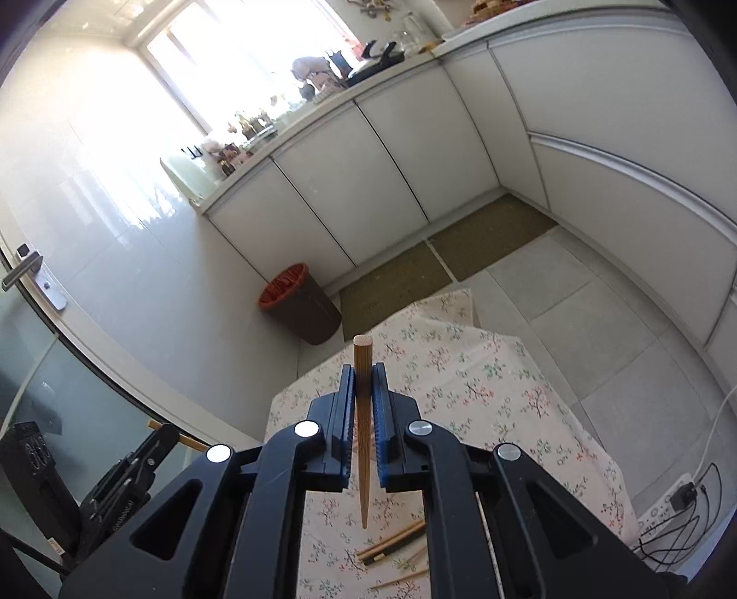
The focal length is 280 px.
(1) How far from the camera would you say the spot at pixel x=282, y=134 is?
Solution: 93.4 cm.
(2) Would you say the spot at pixel x=347, y=135 sits under 200 cm away from the camera? True or false?
Solution: True.
(3) Tell me how far into the scene the spot at pixel x=245, y=109 sits, measured from the camera.
Solution: 132.8 cm.
